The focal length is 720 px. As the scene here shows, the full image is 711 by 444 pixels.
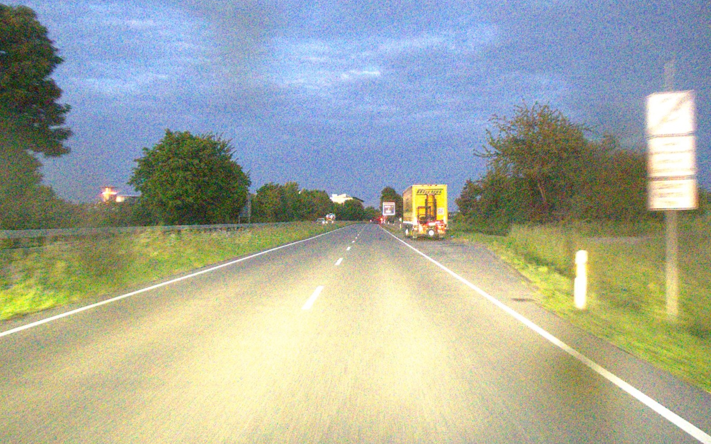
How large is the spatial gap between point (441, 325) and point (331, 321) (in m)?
1.71

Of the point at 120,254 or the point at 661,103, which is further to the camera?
the point at 120,254

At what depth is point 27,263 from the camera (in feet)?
45.5

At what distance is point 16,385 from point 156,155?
75.4m

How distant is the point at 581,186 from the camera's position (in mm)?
50383

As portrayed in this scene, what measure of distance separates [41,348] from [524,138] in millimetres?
49338

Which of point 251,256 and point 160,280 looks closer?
point 160,280

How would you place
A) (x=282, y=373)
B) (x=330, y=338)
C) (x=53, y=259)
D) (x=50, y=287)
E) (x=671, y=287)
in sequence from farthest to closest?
(x=53, y=259) > (x=50, y=287) > (x=671, y=287) > (x=330, y=338) > (x=282, y=373)

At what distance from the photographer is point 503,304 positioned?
42.6 feet

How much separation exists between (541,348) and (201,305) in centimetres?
654

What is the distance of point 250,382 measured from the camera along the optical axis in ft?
22.5

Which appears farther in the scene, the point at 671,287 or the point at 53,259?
the point at 53,259

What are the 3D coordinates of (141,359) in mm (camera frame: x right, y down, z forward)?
(-2329, 1430, 7934)

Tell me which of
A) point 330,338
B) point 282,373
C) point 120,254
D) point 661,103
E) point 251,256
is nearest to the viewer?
point 282,373

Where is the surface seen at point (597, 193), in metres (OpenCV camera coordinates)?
(16.49, -1.87, 48.16)

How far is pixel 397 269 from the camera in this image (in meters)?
22.6

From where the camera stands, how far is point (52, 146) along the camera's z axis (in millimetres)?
39228

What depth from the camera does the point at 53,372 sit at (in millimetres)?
7210

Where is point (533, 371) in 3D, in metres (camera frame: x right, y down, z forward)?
(1.82, 1.46, 7.24)

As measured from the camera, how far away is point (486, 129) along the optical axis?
56618 millimetres

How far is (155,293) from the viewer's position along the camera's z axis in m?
14.8

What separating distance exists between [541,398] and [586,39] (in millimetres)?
6331

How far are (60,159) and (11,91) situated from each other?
26.4 ft
